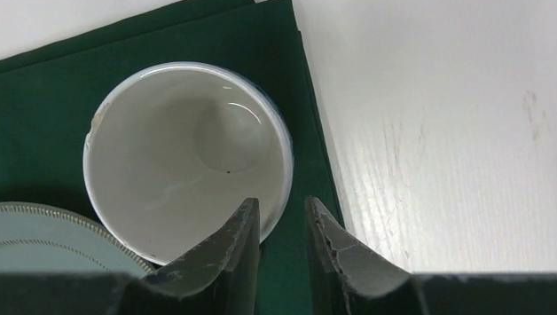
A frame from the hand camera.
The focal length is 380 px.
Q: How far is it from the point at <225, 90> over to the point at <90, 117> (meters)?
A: 0.095
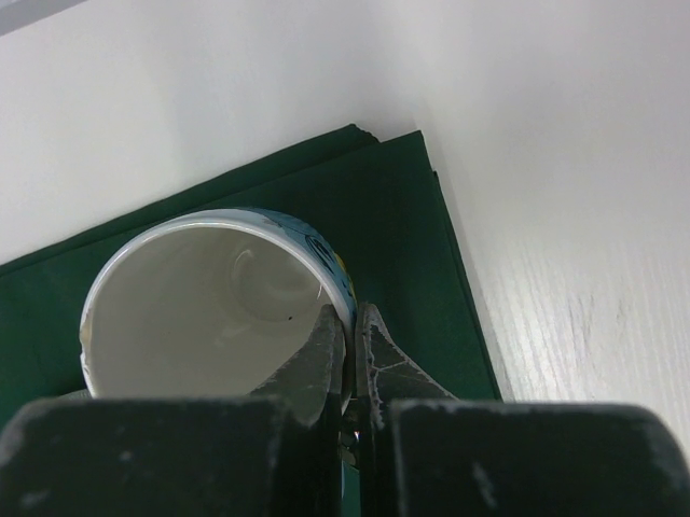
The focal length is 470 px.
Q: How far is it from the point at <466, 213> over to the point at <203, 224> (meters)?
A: 0.144
